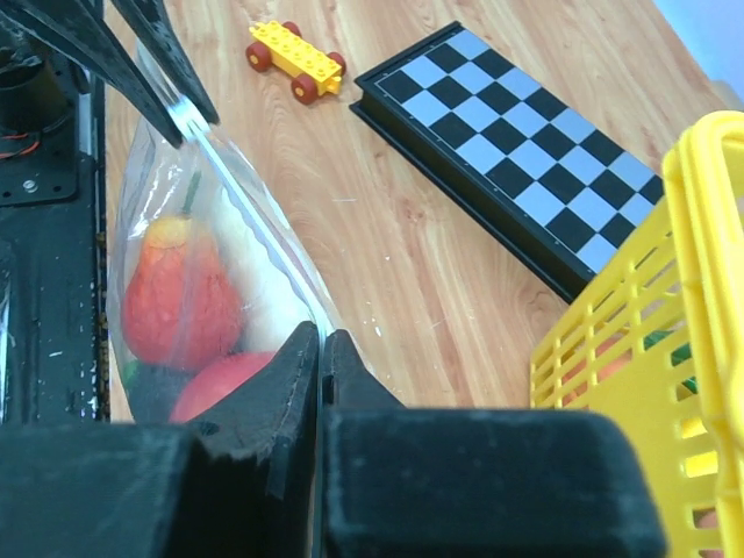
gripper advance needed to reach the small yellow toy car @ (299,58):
0.411 metres.
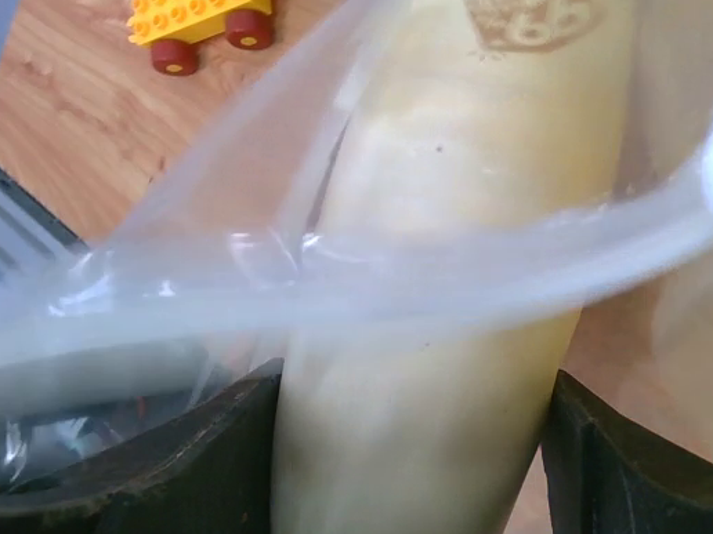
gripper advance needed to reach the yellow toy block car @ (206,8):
0.286 metres.
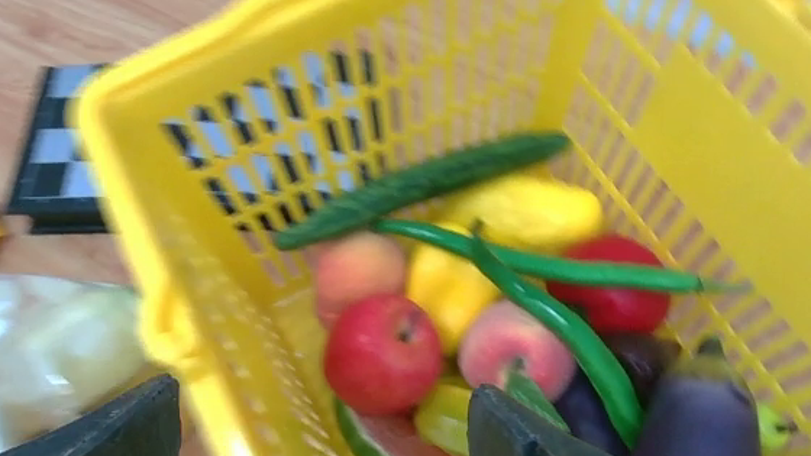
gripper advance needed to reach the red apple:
0.141 metres.
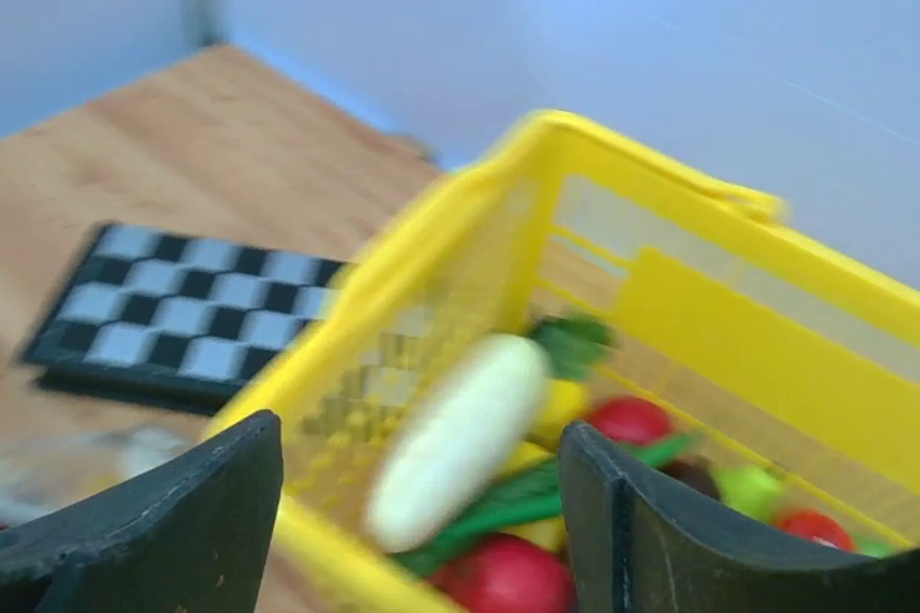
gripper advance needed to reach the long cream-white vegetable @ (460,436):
0.118 metres.
